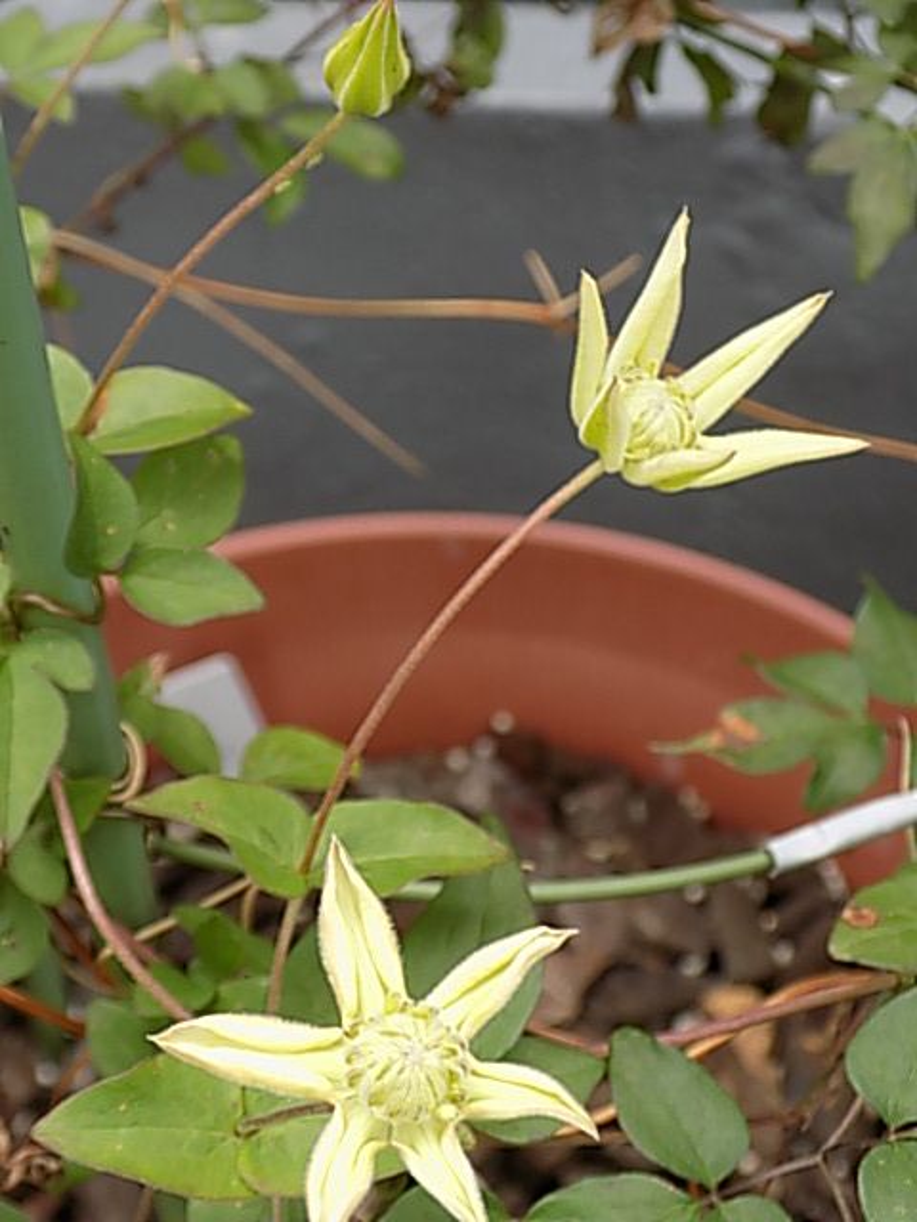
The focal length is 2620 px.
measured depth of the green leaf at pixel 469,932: 41.4 centimeters
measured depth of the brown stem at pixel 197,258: 41.4 centimeters
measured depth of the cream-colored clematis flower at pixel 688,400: 38.7 centimeters
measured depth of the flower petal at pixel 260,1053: 34.0 centimeters
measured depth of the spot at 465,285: 79.1 centimeters
